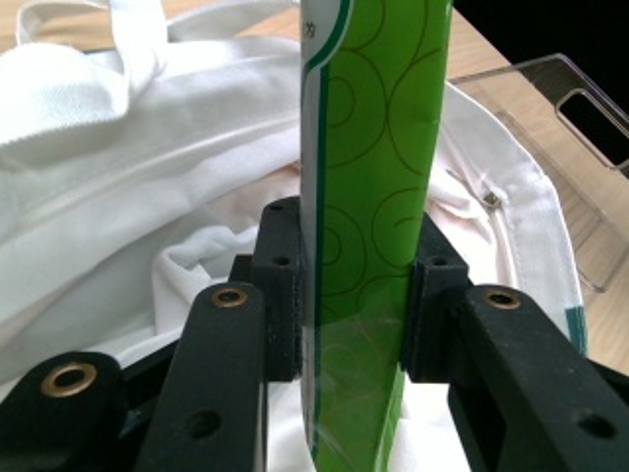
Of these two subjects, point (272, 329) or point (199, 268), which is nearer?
point (272, 329)

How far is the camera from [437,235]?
3.71 inches

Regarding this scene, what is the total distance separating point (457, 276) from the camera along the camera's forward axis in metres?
0.082

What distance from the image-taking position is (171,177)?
0.182 metres

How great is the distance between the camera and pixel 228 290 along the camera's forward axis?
3.09 inches

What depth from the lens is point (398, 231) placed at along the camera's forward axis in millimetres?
80

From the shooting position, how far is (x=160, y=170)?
6.95 inches

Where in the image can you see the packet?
(378, 148)

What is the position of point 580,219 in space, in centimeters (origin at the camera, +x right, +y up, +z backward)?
(26.1, 1.6, -41.6)

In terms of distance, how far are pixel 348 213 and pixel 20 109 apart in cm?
8.9

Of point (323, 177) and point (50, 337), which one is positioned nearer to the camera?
point (323, 177)

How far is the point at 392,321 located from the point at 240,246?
0.138 m

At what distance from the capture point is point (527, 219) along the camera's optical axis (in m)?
0.219

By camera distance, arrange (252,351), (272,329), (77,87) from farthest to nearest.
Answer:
1. (77,87)
2. (272,329)
3. (252,351)

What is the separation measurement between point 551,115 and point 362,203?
458 mm

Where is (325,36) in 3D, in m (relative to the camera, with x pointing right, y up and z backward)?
(0.002, 0.032, -0.068)

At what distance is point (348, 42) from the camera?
0.221ft

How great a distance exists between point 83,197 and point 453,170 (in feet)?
0.615

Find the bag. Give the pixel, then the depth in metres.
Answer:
[42, 197], 0.136 metres
